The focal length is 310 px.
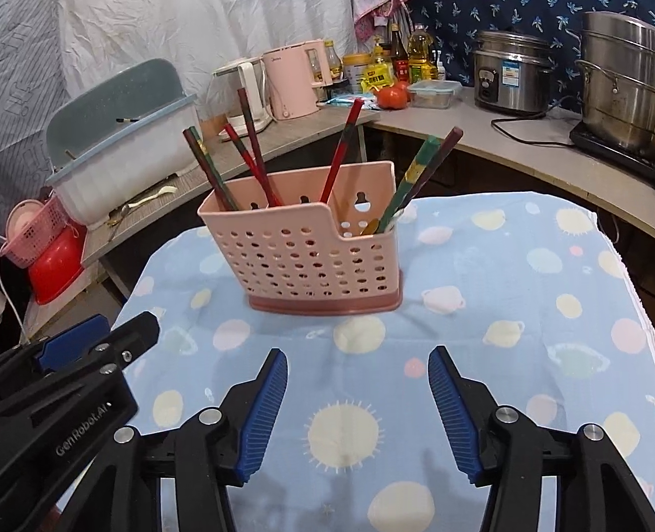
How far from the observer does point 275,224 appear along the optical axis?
0.268m

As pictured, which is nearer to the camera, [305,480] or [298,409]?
[305,480]

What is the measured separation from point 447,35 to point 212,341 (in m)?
1.379

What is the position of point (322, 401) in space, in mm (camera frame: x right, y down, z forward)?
(-6, 125, 271)

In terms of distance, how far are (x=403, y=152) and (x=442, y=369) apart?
92.9cm

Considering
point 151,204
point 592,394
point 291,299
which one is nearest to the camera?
point 592,394

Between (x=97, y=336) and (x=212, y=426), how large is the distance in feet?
0.445

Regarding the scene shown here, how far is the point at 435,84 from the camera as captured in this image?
82.8cm

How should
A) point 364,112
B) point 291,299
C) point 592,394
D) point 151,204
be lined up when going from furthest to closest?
point 364,112, point 151,204, point 291,299, point 592,394

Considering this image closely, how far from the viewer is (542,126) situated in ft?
2.115

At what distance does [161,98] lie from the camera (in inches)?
26.32

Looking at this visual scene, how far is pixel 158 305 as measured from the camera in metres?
0.420

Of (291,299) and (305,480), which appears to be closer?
(305,480)

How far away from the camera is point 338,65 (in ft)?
3.227

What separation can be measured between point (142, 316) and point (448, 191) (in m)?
0.868

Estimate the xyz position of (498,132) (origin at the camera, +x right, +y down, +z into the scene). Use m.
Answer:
(0.408, -0.334, 0.627)

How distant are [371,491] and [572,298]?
288 millimetres

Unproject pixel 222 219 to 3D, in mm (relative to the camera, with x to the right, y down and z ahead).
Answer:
(-98, -44, 278)

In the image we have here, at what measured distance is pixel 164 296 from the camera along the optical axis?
430 mm

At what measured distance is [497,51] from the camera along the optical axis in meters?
0.618

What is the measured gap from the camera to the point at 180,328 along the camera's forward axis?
375 mm

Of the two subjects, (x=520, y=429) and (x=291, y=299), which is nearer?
(x=520, y=429)

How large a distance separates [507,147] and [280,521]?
73.4cm
